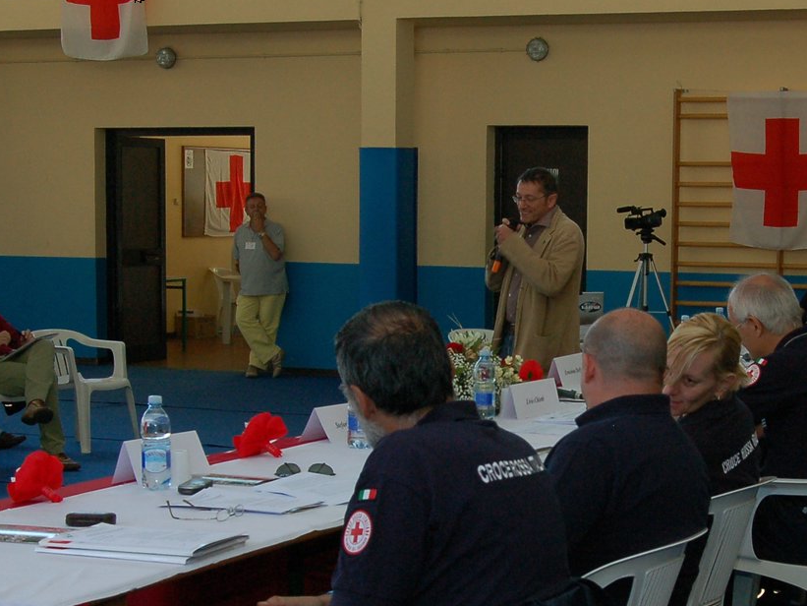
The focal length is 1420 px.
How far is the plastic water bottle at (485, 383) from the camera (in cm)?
456.6
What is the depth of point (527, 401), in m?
4.781
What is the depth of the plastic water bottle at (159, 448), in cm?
318.6
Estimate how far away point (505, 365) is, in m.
4.762
